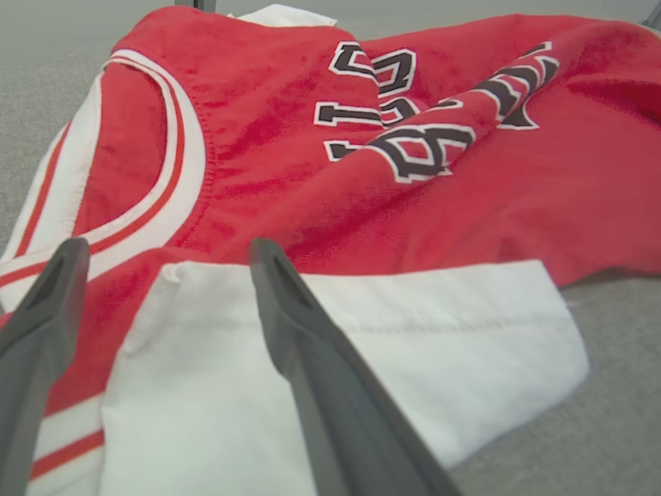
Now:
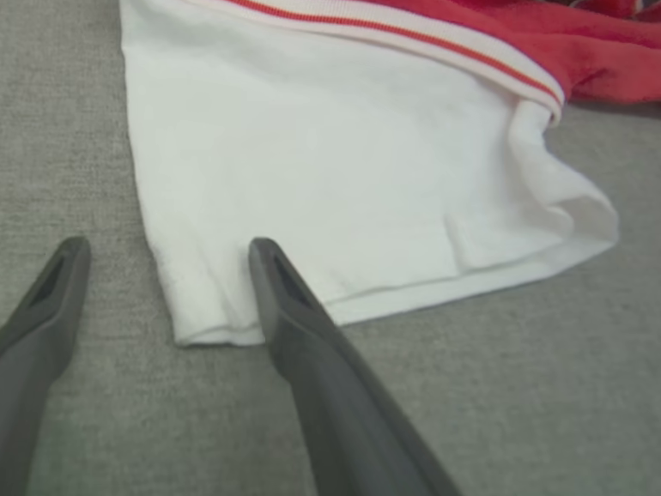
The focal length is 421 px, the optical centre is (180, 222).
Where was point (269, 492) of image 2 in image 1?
out of view
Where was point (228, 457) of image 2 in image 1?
out of view
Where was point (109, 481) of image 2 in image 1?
out of view
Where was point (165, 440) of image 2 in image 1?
out of view
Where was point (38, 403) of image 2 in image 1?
on the gripper
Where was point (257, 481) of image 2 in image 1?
out of view
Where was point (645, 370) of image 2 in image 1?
out of view
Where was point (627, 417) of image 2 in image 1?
out of view
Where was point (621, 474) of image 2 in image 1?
out of view
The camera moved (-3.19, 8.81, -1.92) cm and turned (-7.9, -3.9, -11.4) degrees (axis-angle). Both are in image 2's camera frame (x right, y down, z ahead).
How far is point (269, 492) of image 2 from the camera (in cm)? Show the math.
In image 1: out of view, so can't triangulate
Depth by eye ≈ 8.0 cm
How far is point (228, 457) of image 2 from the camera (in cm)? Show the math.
In image 1: out of view, so can't triangulate
Depth by eye ≈ 8.3 cm
